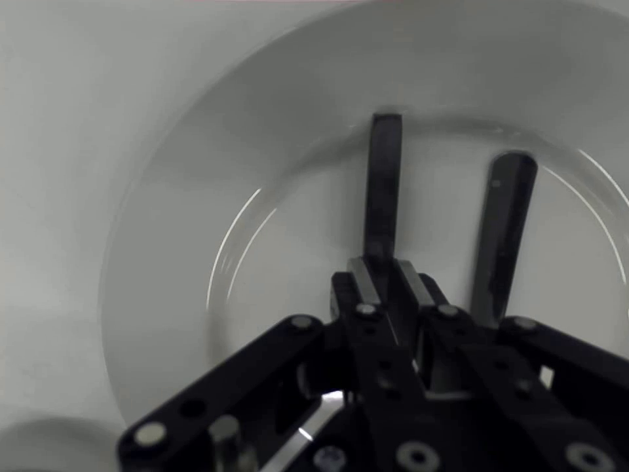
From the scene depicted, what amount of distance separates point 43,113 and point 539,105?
0.189m

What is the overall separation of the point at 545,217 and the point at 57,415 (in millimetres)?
240

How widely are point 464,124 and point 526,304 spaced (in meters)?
0.081

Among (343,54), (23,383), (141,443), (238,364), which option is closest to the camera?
(141,443)

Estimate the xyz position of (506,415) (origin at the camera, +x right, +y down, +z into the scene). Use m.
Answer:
(0.034, 0.032, 0.083)

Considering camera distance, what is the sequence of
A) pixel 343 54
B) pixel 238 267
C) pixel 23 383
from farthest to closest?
pixel 23 383 → pixel 238 267 → pixel 343 54

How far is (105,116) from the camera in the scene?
17.2 cm

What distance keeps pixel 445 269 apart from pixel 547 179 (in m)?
0.051

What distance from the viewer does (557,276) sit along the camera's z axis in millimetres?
190

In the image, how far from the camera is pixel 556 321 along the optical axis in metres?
0.195

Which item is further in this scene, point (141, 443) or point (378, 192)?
point (378, 192)

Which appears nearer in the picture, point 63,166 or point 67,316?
point 63,166

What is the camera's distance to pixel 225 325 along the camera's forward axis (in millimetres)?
194

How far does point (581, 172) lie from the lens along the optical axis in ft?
0.581

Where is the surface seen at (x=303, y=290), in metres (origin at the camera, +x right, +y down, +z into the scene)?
(-0.005, 0.023, 0.191)

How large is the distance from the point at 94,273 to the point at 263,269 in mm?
75

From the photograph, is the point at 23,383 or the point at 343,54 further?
the point at 23,383

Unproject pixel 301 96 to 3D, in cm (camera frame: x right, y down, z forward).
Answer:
(-0.5, -5.1, 16.4)

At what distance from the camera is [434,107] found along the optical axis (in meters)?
0.169

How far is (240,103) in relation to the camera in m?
0.165

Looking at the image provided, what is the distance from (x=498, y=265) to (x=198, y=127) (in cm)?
12.9

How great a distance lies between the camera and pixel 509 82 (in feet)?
0.543

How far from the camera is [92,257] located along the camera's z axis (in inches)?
7.47
